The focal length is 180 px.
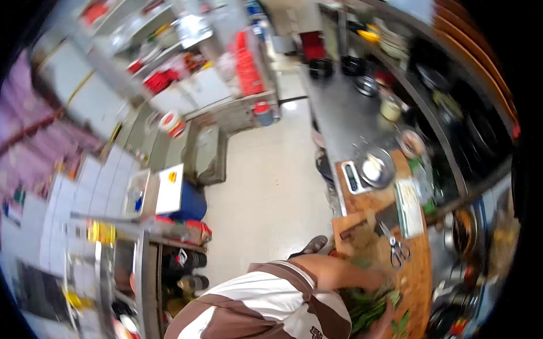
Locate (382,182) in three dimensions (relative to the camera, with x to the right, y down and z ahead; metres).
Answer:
(0.428, 0.044, 0.582)

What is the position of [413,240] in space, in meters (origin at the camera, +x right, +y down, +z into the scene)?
(0.553, 0.257, 0.472)

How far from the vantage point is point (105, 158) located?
92.6 centimetres

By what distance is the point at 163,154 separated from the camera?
1506mm

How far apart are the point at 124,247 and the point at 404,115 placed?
2.103 meters

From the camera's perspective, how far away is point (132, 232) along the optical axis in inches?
39.38

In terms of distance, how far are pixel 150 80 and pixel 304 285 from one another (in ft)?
5.714

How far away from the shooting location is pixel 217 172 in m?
1.573

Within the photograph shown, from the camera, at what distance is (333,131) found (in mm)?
770

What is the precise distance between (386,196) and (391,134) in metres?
0.355

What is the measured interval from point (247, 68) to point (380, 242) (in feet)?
4.861

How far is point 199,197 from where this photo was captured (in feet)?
5.426

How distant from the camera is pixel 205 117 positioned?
164.1 cm

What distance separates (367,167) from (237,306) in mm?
641

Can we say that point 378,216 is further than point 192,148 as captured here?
No

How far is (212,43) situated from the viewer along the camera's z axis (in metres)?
1.131

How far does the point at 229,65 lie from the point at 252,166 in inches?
37.89

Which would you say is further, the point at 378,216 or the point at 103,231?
the point at 103,231

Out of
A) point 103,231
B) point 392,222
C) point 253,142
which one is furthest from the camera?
point 253,142

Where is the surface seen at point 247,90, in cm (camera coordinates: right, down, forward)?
(-20.8, -73.3, 149.9)

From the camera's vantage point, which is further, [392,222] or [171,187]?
[171,187]

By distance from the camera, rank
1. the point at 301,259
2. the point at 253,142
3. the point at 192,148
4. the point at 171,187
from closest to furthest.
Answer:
1. the point at 301,259
2. the point at 171,187
3. the point at 192,148
4. the point at 253,142

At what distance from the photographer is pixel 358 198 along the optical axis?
2.003 ft
